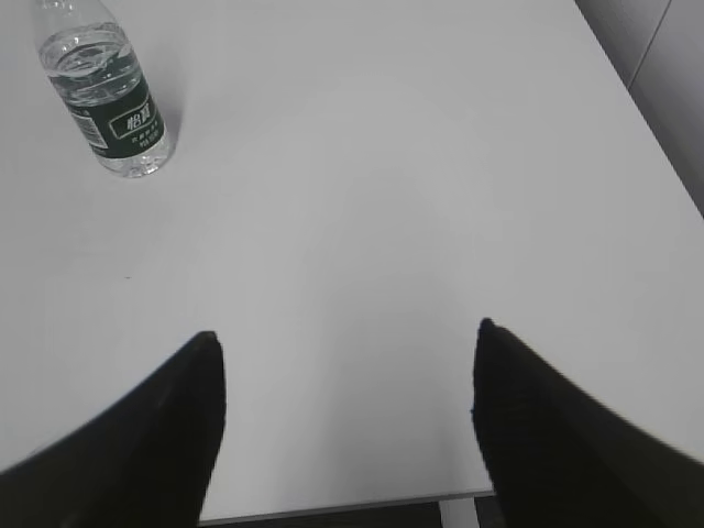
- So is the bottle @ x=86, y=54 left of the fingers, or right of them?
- From what I can see, left.
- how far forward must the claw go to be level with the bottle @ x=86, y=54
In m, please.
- Approx. 0.285 m.
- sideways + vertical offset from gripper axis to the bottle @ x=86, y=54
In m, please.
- It's 0.168 m left and 0.038 m up in the gripper's frame.
